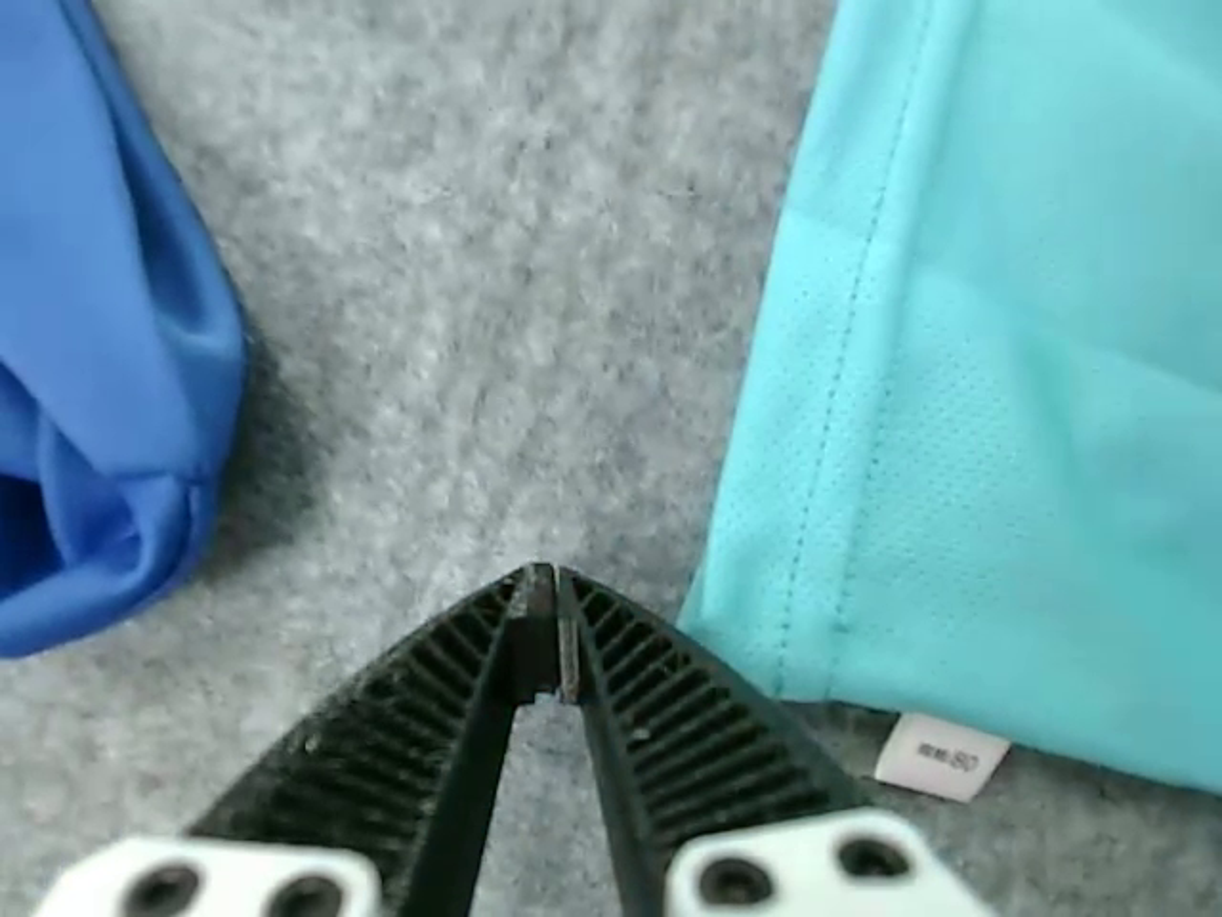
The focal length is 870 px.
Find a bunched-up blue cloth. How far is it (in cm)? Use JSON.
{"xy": [96, 383], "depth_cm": 11.4}
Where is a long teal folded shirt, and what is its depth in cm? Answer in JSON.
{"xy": [993, 383], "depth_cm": 11.8}
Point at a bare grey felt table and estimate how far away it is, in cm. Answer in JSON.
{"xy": [499, 287], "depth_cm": 13.6}
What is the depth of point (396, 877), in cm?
7.6
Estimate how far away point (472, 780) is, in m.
0.10
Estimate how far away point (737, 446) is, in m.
0.12
